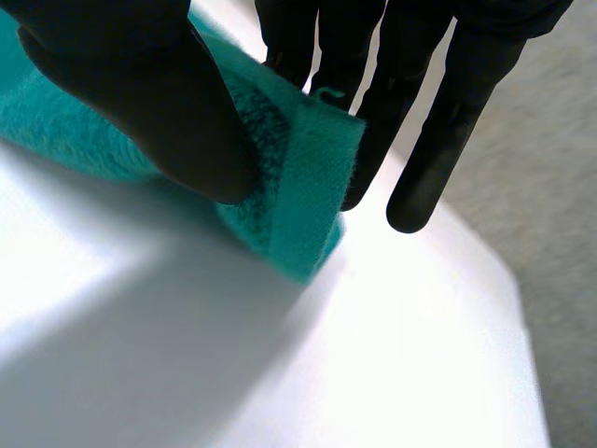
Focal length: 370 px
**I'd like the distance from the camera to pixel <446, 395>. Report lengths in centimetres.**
About 28.0 cm from the camera.

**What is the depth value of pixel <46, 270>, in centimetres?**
I'd say 16.3 cm.

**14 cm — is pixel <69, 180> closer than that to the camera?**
nope

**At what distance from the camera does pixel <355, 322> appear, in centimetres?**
Depth: 27.0 cm.

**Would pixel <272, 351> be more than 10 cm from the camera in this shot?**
yep

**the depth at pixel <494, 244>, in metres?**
Maybe 0.623 m.

